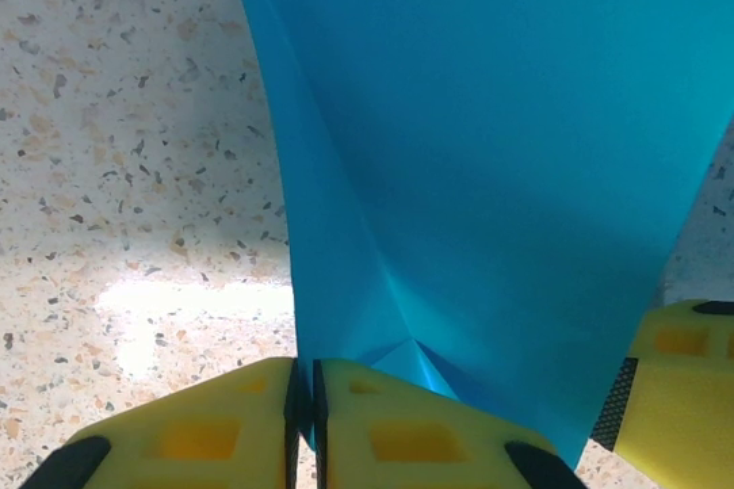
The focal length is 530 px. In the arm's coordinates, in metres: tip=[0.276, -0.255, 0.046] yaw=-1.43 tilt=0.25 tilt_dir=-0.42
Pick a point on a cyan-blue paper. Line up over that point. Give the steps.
Cyan-blue paper: pixel (494, 50)
Where the gripper would land: (288, 293)
Offset right in the image ≈ 0.040 m
Offset up in the image ≈ 0.056 m
Image right, in the arm's axes = (cos(yaw), sin(yaw)) = (cos(-1.43), sin(-1.43)) = (0.140, -0.990)
Image up, in the arm's axes = (-sin(yaw), cos(yaw)) = (0.990, 0.140)
Move = offset right × image right + offset up × image up = 0.040 × (0.140, -0.990) + 0.056 × (0.990, 0.140) = (0.061, -0.032) m
Target = tip + move = (0.276, -0.255) + (0.061, -0.032) = (0.337, -0.287) m
Distance to move = √(0.061² + (-0.032)²) = 0.069 m
Lined up before the move (within 0.02 m)? 0.069 ≥ 0.02, so no
